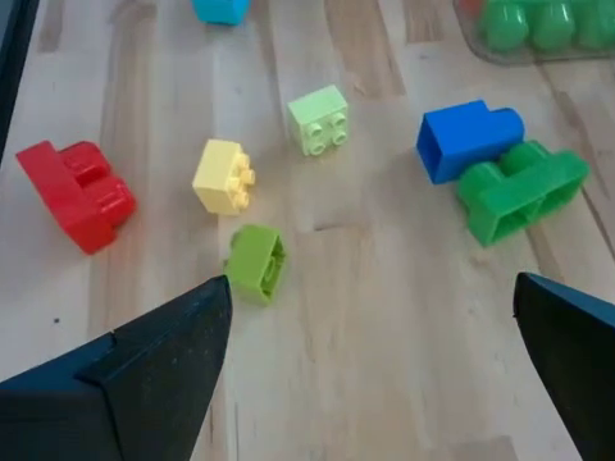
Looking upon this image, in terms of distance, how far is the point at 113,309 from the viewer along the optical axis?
238 millimetres

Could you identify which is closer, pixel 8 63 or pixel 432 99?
pixel 432 99

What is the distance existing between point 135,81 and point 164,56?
0.030 meters

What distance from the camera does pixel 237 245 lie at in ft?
0.700

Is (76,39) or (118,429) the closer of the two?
(118,429)

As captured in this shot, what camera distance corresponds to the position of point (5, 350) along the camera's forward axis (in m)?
0.234

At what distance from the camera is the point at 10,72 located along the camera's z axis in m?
0.327

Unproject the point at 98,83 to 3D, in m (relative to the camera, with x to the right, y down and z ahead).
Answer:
(-0.151, -0.107, 0.315)

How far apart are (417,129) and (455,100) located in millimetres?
38

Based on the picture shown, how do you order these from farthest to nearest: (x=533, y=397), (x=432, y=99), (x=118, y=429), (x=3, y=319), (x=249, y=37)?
(x=249, y=37)
(x=432, y=99)
(x=3, y=319)
(x=533, y=397)
(x=118, y=429)

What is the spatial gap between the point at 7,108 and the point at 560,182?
14.37 inches

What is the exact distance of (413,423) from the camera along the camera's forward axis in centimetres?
19.8

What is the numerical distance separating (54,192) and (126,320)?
0.079 m

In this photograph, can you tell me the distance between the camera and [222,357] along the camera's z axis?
0.101 meters

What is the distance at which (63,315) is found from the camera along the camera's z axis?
24.0 cm

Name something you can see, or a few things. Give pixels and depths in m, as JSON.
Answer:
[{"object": "red brick", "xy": [78, 192], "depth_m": 0.236}, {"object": "yellow brick", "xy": [221, 176], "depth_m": 0.233}, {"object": "green brick", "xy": [258, 261], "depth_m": 0.208}]

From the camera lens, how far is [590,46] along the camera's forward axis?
10.99 inches

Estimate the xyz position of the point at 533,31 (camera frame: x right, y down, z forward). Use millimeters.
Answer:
(159, -140, 277)
